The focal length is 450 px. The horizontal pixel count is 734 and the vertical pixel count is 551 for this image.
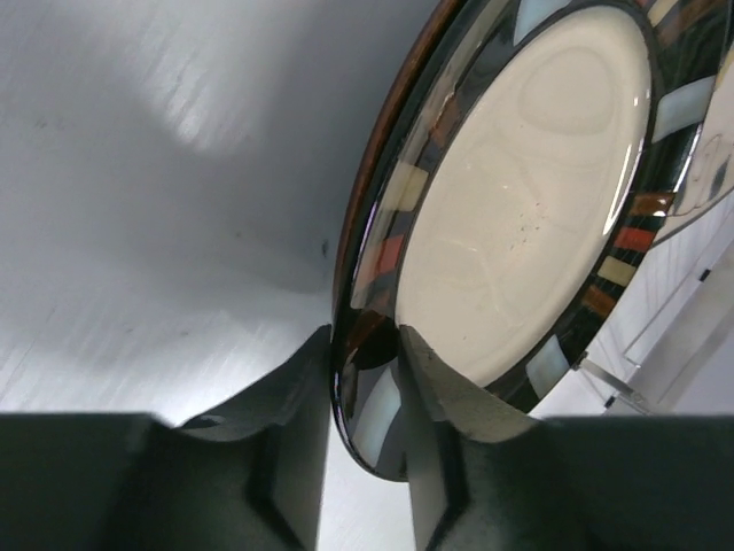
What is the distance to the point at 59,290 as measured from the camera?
0.102 m

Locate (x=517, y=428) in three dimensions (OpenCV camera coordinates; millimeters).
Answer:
(21, 21, 65)

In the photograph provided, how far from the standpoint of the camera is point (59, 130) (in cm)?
8.7

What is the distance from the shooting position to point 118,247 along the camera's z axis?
4.15 inches

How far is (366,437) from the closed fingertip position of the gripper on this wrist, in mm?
36

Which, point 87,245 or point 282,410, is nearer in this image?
point 282,410

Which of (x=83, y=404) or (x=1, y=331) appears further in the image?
(x=83, y=404)

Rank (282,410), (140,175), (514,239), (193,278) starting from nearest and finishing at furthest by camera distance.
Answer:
(282,410) < (140,175) < (193,278) < (514,239)

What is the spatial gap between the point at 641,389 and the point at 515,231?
31.7 cm

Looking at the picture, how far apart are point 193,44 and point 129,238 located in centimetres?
4.6

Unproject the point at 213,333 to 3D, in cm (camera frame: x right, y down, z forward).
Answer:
(-4.7, 1.5, 13.6)

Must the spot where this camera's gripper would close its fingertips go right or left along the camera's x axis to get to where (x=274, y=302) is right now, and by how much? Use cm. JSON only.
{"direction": "left", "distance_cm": 2.9}

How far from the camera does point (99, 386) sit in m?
0.121

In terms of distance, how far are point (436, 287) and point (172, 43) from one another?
0.116m

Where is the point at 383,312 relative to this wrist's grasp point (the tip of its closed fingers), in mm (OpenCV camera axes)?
(6, -8, -17)

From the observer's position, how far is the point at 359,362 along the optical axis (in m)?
0.135

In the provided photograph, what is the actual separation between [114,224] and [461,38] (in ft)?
0.289

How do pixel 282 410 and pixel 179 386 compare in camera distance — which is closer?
pixel 282 410

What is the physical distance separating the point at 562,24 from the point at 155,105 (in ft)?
0.392

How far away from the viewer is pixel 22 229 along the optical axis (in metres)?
0.091

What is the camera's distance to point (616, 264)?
0.242 meters

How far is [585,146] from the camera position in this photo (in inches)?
7.42

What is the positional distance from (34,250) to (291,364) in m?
0.060

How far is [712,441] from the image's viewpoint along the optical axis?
3.2cm

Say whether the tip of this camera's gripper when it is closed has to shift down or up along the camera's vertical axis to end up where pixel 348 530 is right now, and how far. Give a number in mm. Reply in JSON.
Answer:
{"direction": "down", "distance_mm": 143}

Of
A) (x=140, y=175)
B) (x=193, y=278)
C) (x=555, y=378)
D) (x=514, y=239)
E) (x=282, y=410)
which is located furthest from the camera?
(x=555, y=378)

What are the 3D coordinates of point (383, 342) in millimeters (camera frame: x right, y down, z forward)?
(4, 19, 140)
